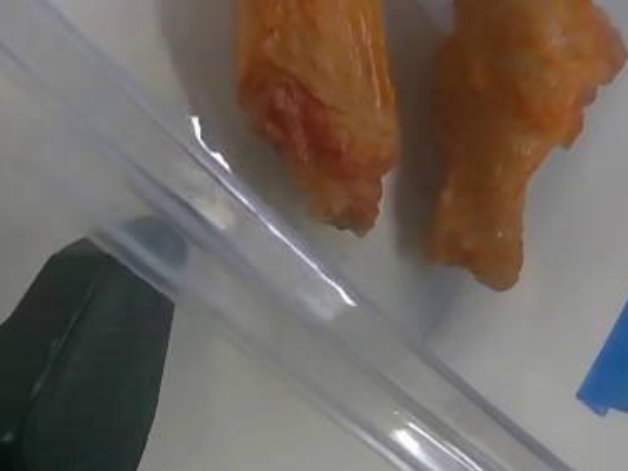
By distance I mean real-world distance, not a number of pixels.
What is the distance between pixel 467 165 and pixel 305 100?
4.2cm

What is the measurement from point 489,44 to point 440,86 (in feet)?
0.049

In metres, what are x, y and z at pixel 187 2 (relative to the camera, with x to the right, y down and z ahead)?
(-0.022, -0.041, 0.116)

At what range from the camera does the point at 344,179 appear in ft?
0.372

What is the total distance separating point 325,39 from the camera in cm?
10.7

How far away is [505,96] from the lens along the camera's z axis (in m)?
0.126

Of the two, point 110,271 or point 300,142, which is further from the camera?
point 300,142

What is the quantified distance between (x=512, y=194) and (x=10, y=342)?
9.6 centimetres

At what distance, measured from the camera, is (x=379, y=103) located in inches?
4.50

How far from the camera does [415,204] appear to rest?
0.473 ft

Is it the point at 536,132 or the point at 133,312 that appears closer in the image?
the point at 133,312

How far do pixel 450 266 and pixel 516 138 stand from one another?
35 millimetres

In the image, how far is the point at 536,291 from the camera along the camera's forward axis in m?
0.157

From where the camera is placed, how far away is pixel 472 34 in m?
0.125

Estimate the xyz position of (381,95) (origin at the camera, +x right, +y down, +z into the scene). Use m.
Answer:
(0.012, -0.025, 0.115)

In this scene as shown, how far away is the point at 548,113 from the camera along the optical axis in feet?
0.408

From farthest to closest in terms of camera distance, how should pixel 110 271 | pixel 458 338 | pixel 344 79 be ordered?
pixel 458 338, pixel 344 79, pixel 110 271

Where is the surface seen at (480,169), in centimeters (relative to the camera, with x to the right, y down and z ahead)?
(3.3, -1.3, 13.1)

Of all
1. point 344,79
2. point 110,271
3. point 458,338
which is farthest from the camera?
point 458,338

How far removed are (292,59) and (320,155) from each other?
17 mm

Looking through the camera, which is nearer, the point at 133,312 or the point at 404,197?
the point at 133,312

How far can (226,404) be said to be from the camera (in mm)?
119

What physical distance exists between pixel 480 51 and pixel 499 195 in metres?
0.029
